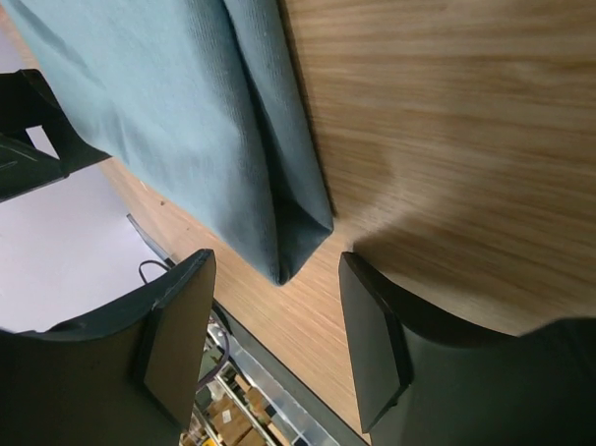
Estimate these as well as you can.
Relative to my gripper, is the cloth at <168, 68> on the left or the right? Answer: left
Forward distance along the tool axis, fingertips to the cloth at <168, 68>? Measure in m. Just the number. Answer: 0.04
